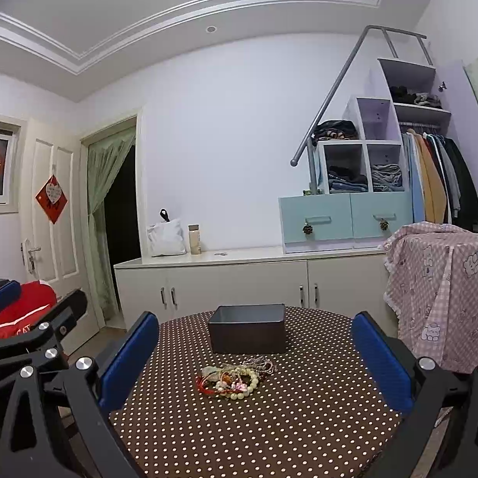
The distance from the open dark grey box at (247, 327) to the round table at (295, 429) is 21 centimetres.
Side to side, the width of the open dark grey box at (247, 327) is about 14 centimetres.
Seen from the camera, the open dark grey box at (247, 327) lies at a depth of 41 centimetres.
